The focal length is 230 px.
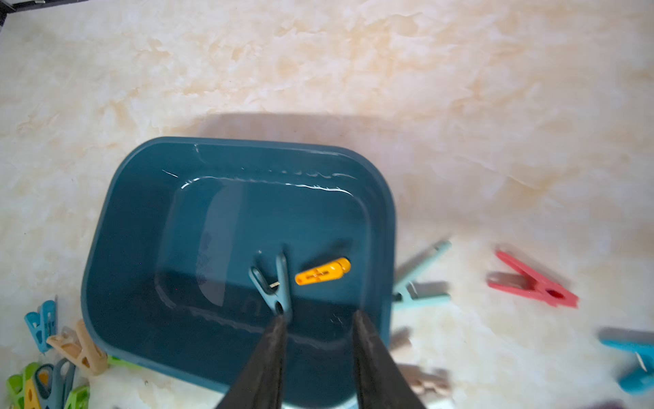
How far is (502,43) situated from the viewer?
0.759ft

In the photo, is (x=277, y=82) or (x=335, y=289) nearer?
(x=335, y=289)

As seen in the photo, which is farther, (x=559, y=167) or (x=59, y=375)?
(x=59, y=375)

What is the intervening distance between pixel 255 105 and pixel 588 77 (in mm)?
329

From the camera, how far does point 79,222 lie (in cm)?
28.7

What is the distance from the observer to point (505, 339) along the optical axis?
0.183 metres

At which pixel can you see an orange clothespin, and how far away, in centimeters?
(322, 271), 19.8 centimeters

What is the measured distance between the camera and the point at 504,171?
0.207 m

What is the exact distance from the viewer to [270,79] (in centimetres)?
27.5

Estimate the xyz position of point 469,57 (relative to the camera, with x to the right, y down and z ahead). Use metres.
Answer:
(0.154, -0.135, 0.234)

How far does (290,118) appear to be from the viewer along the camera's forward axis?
0.259m

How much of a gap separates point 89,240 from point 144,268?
0.113 metres

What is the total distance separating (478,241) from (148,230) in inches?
12.47

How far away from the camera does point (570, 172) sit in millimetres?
197

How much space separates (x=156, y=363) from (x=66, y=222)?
10.04 inches

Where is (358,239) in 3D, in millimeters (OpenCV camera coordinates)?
(35, 35, 213)

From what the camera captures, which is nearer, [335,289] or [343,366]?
[343,366]

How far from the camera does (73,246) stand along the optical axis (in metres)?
0.282
